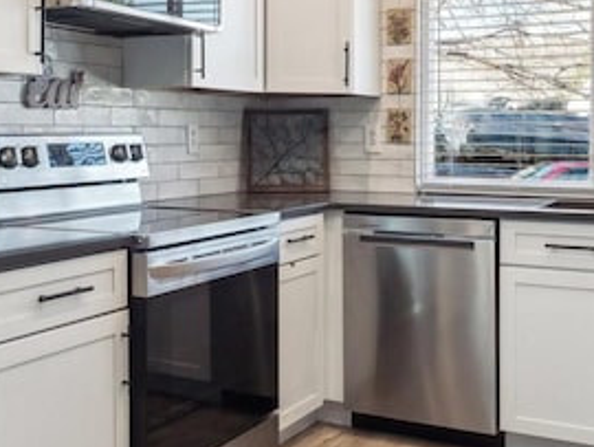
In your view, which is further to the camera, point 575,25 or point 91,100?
point 575,25

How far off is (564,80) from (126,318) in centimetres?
237

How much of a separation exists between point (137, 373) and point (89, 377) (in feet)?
0.54

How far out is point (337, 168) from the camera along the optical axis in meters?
4.36

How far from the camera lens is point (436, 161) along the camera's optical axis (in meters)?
4.23

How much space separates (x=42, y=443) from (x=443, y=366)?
5.84 ft

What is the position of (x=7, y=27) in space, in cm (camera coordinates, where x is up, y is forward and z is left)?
(56, 247, 83)

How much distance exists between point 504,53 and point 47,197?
2.20m

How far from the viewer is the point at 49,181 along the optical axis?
2.91 metres

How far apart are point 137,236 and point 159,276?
14 cm

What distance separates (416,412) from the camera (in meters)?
3.61

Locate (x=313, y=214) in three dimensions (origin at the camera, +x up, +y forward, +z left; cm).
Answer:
(4, 358, -6)

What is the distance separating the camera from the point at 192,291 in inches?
105

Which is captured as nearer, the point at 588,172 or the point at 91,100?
the point at 91,100

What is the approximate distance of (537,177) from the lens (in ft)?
13.1

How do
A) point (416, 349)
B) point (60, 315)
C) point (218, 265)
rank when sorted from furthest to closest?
point (416, 349)
point (218, 265)
point (60, 315)

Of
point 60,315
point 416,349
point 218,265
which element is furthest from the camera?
point 416,349

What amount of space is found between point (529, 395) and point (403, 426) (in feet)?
1.77

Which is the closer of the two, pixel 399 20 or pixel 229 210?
pixel 229 210

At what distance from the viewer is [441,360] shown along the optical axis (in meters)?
3.54

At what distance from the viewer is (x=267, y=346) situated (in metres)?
3.15

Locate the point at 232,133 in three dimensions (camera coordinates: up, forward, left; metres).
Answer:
(0.42, 4.11, 0.30)

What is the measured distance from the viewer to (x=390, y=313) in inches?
142
